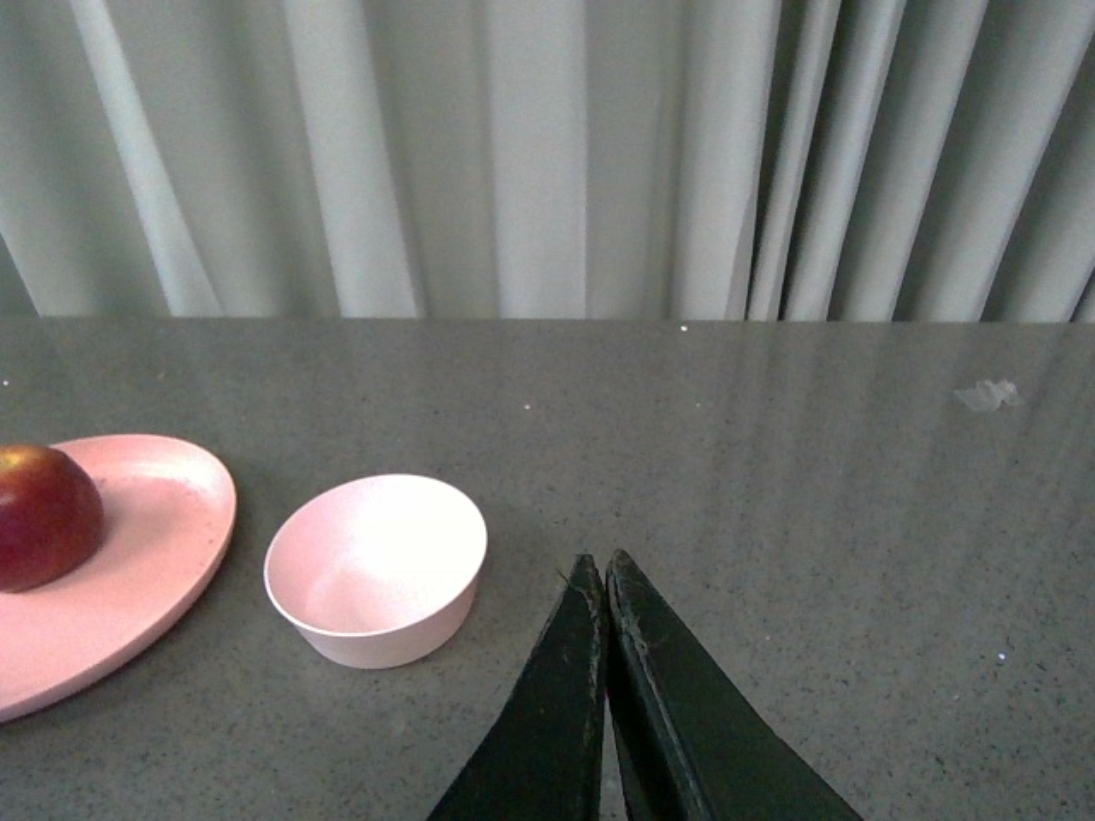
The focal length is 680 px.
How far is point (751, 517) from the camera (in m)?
0.462
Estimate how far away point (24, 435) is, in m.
0.551
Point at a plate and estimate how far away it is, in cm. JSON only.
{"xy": [74, 628], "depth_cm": 38.2}
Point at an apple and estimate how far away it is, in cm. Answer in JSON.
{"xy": [52, 503], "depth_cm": 39.6}
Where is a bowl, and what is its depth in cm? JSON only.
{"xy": [370, 572], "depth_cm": 41.8}
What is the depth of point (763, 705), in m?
0.343
